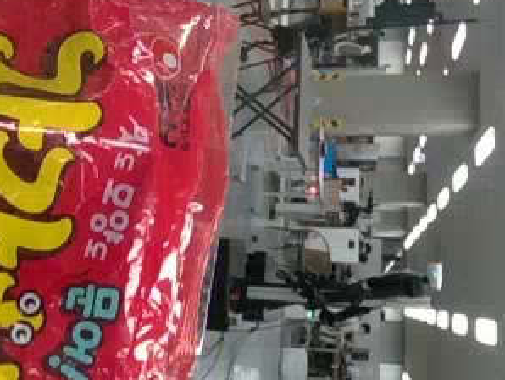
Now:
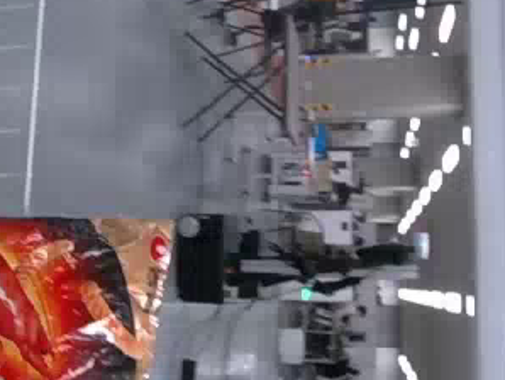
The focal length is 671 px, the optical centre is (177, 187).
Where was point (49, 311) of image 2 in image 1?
out of view
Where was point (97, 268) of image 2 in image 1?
out of view
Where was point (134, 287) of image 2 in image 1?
out of view
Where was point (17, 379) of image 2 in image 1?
out of view
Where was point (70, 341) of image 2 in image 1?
out of view
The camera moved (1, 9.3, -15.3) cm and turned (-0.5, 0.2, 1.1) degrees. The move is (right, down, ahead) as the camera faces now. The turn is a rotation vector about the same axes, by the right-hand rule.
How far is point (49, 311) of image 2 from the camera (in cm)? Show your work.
Same point in image 1: out of view, so can't triangulate
Depth ~ 32.2 cm
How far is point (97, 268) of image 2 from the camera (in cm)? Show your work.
Same point in image 1: out of view, so can't triangulate
Depth ~ 33.9 cm
